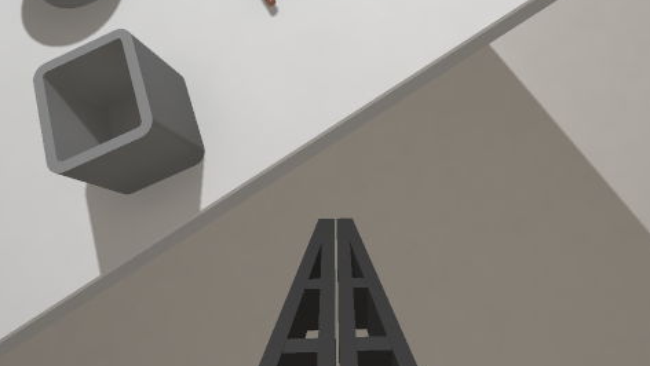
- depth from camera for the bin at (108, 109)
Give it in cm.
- approx. 40.4 cm
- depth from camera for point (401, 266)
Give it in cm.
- approx. 113.5 cm
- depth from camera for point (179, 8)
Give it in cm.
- approx. 41.6 cm
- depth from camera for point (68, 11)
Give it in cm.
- approx. 44.7 cm
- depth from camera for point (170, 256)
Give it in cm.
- approx. 129.3 cm
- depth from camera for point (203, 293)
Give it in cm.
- approx. 124.6 cm
